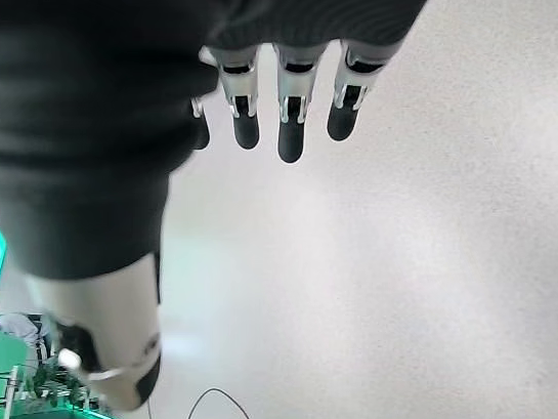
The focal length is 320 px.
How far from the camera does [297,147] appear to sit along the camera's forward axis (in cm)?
18.9

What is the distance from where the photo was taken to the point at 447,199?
0.589 meters

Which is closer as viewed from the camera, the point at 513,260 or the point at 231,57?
the point at 231,57

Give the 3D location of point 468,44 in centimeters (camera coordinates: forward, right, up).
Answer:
(61.3, 33.2, 29.1)

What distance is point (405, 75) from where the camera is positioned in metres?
0.708

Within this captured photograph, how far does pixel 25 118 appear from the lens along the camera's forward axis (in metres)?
0.048

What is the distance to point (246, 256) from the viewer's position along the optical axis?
1087mm

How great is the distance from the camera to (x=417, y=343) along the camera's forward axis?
58.1 cm

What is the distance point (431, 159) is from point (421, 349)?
1.106ft

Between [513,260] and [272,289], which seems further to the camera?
[272,289]

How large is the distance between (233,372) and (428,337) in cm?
66.8

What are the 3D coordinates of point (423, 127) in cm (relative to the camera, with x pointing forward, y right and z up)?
(64.9, 27.2, 15.5)

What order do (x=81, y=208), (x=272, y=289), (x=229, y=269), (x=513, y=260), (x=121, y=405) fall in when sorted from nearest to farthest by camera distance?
(x=81, y=208) < (x=121, y=405) < (x=513, y=260) < (x=272, y=289) < (x=229, y=269)

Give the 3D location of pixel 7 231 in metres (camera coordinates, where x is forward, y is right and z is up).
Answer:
(0.056, -0.051, -0.004)

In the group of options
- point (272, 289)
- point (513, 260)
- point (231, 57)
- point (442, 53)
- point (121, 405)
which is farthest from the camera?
point (272, 289)

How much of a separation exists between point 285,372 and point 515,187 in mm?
641

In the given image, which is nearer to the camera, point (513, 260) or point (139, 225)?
point (139, 225)

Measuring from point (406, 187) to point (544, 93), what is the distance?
23.5 centimetres

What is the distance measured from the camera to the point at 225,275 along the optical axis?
1183mm

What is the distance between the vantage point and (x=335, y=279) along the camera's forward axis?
75.1 centimetres

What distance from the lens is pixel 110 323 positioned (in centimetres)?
6.6

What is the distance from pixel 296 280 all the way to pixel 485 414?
46.0 centimetres

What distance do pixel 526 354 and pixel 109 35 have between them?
0.592 meters
